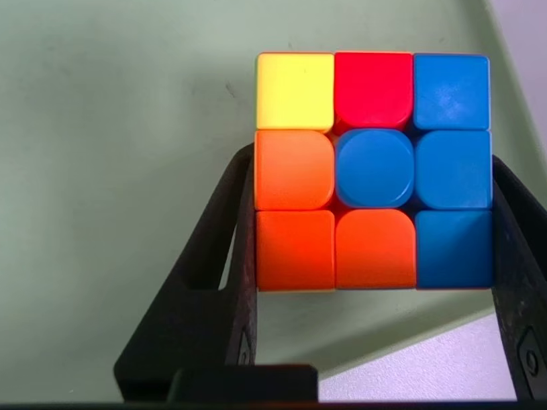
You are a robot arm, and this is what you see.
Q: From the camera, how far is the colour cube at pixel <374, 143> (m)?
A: 0.107
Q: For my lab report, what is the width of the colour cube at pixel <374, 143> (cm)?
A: 5.8
